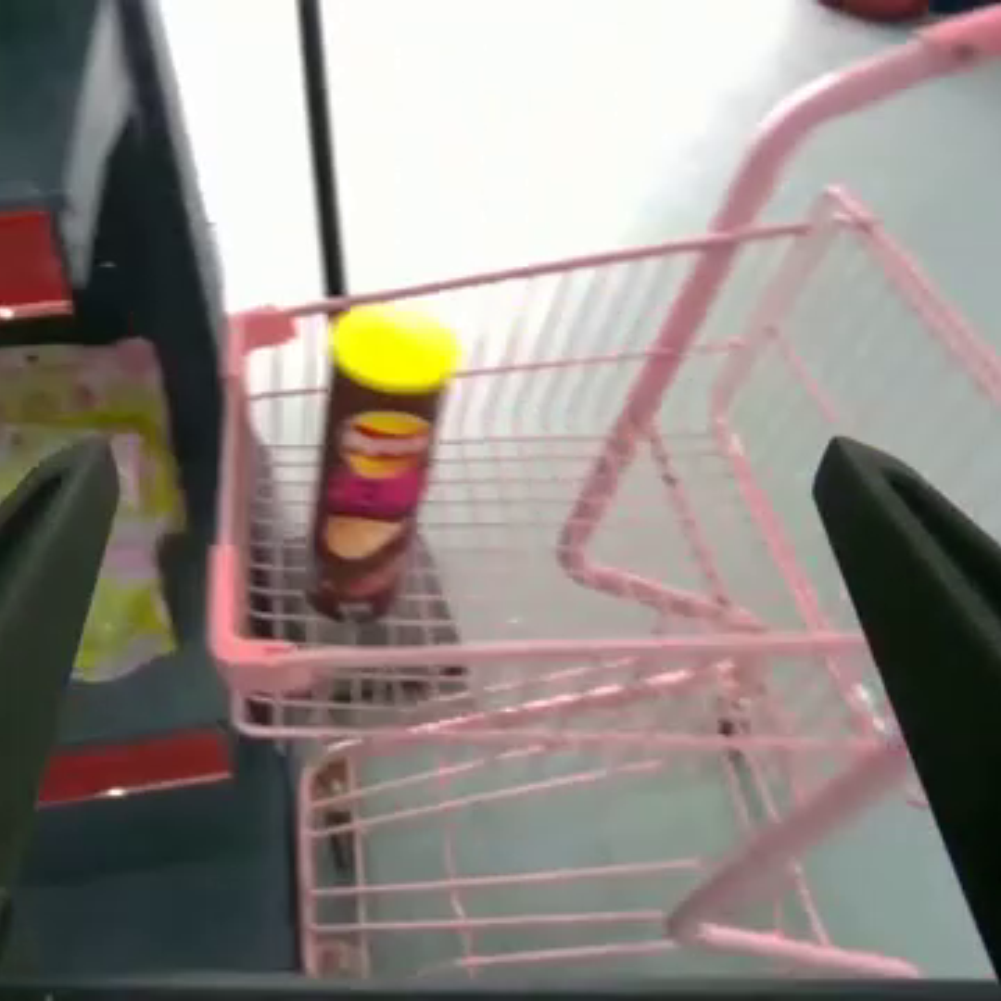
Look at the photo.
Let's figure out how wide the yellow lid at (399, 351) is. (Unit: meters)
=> around 0.066 meters
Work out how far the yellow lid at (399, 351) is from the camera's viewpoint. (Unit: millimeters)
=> around 473 millimeters
